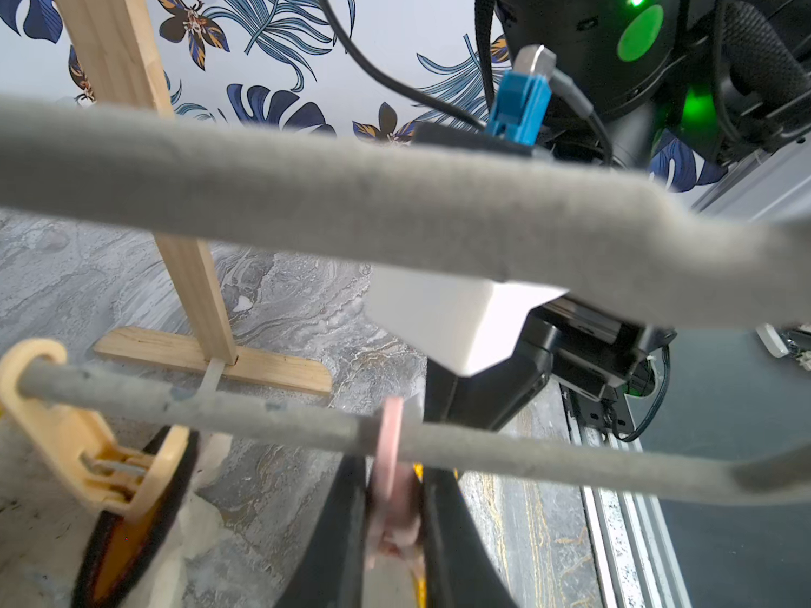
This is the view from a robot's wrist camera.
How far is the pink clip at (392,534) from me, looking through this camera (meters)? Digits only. 0.082
